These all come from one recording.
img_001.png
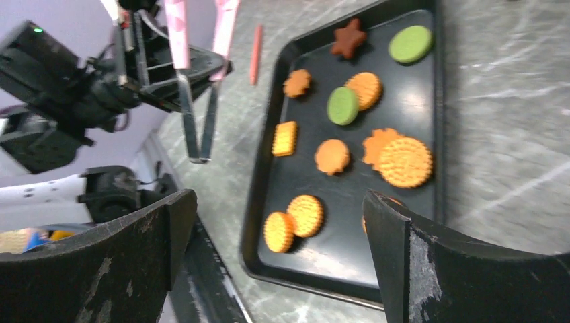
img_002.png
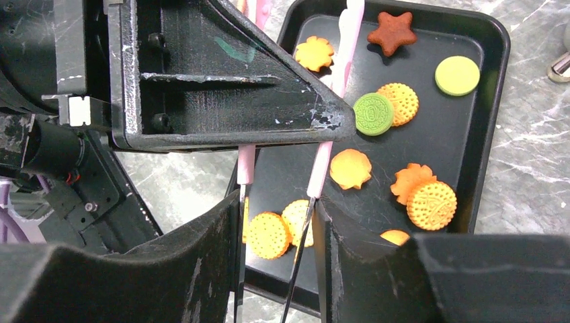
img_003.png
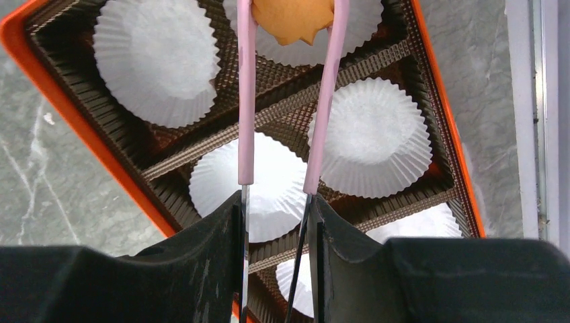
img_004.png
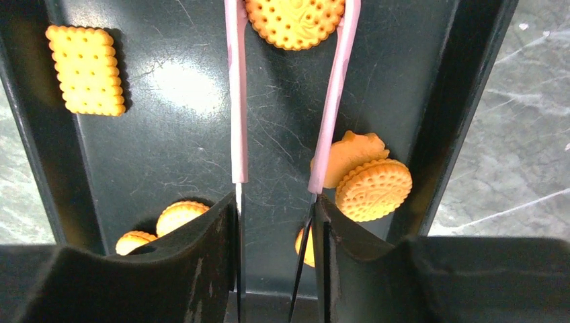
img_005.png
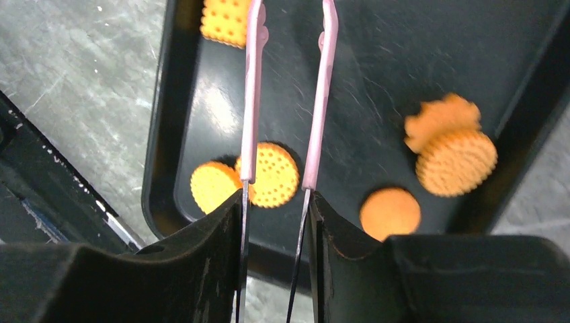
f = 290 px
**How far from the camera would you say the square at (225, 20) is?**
187 millimeters

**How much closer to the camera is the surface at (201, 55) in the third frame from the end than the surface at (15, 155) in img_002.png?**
87 millimeters

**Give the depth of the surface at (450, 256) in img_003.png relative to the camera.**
32 millimeters

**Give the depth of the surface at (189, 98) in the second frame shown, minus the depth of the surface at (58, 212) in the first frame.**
-302 millimeters

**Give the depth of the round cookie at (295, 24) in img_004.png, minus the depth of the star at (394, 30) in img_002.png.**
-187 millimeters

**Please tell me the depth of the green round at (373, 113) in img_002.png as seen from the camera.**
307 millimeters

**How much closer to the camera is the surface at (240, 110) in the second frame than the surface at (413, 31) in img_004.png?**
42 millimeters

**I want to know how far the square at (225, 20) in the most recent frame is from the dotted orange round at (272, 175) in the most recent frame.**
108 millimeters

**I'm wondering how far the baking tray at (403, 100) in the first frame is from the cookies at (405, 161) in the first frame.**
82 millimeters

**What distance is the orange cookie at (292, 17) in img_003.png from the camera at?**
126 millimeters

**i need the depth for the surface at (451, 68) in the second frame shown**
313 millimeters

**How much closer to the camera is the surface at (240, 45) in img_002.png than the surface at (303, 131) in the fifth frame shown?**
99 millimeters

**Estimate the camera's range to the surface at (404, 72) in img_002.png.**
329 millimeters

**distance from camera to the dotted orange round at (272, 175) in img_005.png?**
212 millimeters

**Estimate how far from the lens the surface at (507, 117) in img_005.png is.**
188 millimeters

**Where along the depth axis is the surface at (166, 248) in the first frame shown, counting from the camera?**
116 millimeters

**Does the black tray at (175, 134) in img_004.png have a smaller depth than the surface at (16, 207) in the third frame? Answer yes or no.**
yes

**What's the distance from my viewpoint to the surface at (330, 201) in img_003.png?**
241 millimeters

